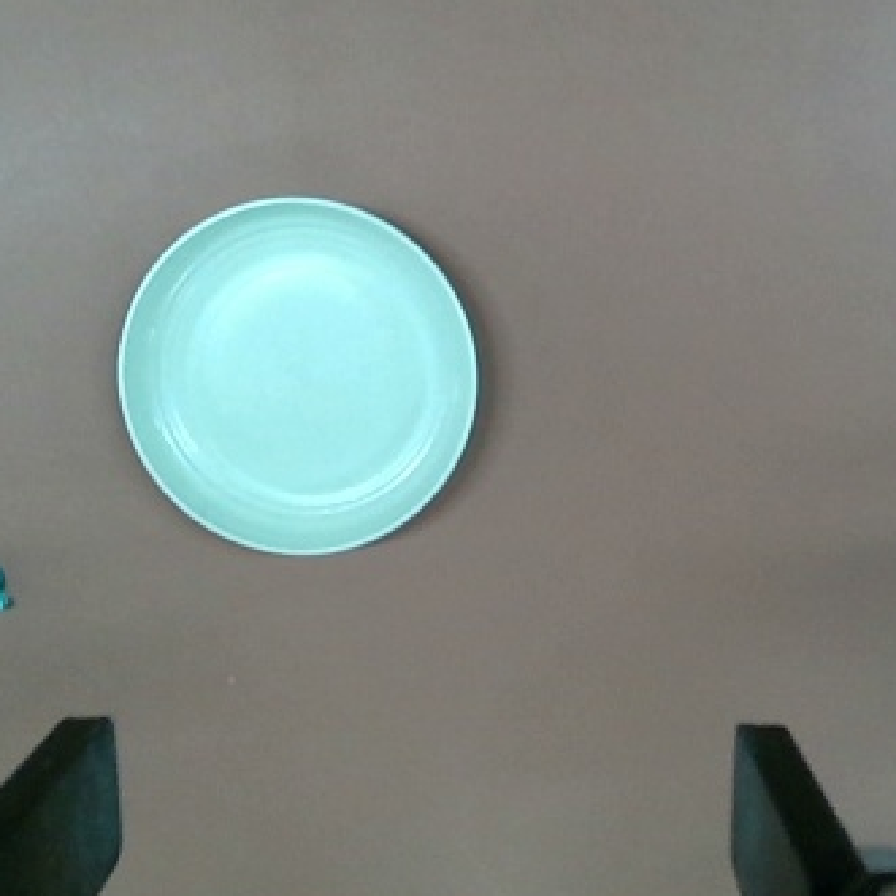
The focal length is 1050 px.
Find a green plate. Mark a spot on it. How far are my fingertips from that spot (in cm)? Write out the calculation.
Where the fingertips would meet: pixel (436, 748), depth ~ 16.4 cm
Green plate: pixel (301, 377), depth ~ 59.6 cm
Forward = object depth - fingertip depth = 59.6 - 16.4 = 43.2 cm
Right of the fingertips ~ -10.5 cm
Down from the fingertips ~ -5.4 cm
Distance = sqrt(forward**2 + right**2 + down**2) = sqrt(43.2**2 + (-10.5)**2 + (-5.4)**2) = 44.8 cm
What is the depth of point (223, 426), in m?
0.599
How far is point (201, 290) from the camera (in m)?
0.587
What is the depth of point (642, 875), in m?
0.637
